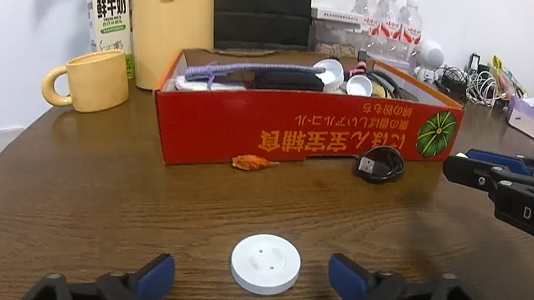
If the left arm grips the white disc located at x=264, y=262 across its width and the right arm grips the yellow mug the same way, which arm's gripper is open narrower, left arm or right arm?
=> left arm
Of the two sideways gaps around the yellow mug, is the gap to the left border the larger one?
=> no
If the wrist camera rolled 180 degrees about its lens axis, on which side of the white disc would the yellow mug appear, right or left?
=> right
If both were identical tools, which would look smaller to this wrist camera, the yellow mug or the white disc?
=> the yellow mug
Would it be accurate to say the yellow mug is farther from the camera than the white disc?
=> yes
